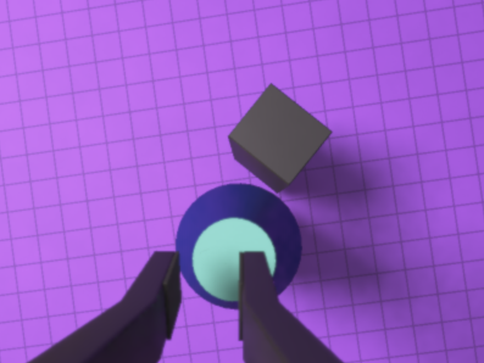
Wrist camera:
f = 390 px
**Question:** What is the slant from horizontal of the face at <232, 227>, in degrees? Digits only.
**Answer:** 0

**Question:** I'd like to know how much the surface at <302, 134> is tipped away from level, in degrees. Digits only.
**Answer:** 0

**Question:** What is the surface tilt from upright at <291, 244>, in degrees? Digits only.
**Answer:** 28

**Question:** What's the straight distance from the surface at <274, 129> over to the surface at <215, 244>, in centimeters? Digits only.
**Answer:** 10

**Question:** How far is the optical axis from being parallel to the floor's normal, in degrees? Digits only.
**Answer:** 5

